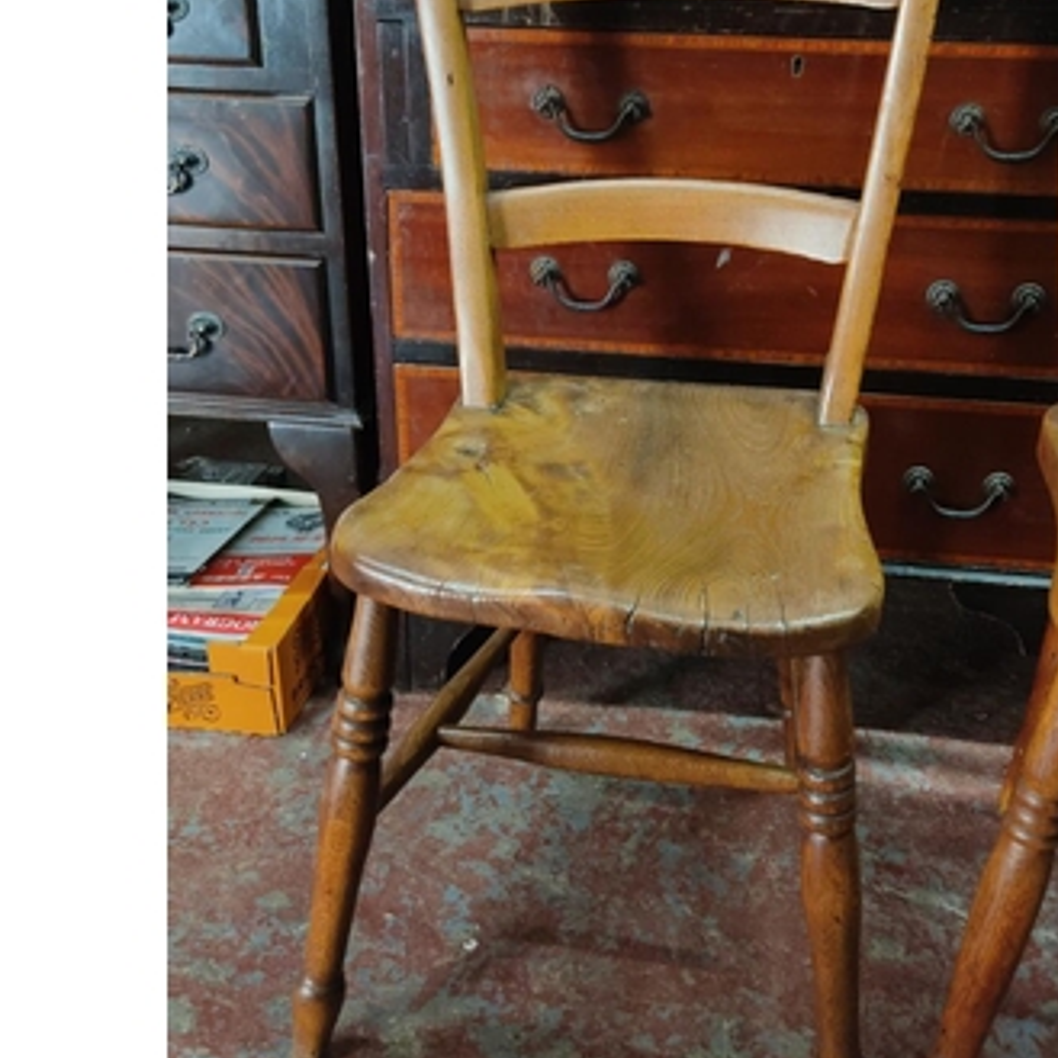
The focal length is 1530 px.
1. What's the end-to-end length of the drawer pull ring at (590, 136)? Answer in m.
0.10 meters
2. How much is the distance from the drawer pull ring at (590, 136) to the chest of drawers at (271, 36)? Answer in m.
0.32 meters
